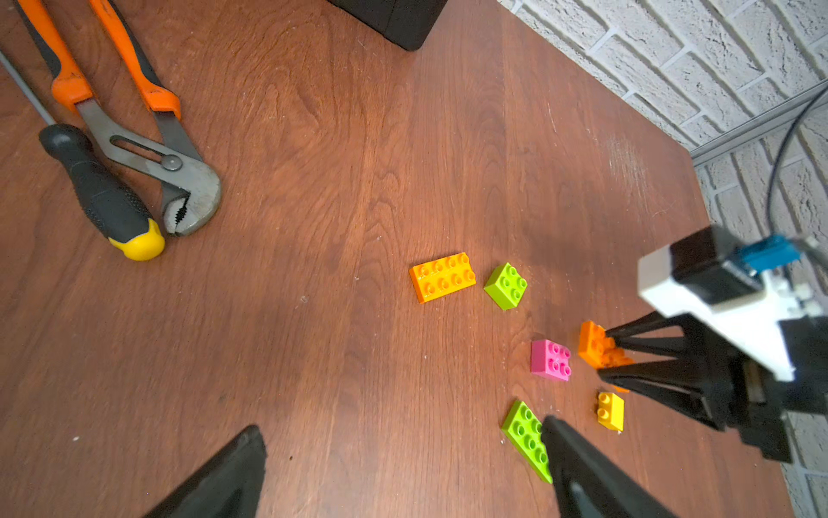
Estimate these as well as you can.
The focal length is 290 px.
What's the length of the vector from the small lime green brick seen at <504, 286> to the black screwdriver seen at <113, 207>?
30.0 centimeters.
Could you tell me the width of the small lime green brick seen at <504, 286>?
3.8 centimeters.
